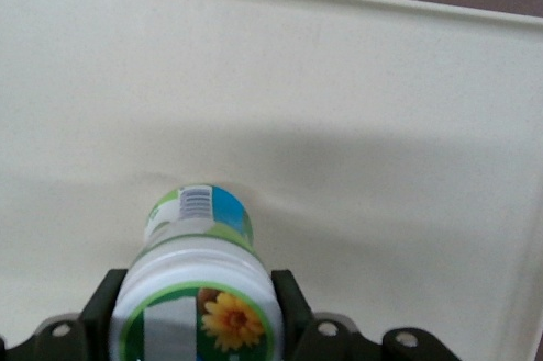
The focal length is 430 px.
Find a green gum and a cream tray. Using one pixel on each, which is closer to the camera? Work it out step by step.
Green gum: at (199, 315), depth ~ 12.3 cm
Cream tray: at (367, 94), depth ~ 22.1 cm
Comparison: 12.3 < 22.1
Closer: green gum
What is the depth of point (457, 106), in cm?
22.1
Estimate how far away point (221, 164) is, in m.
0.228
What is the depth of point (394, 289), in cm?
24.0
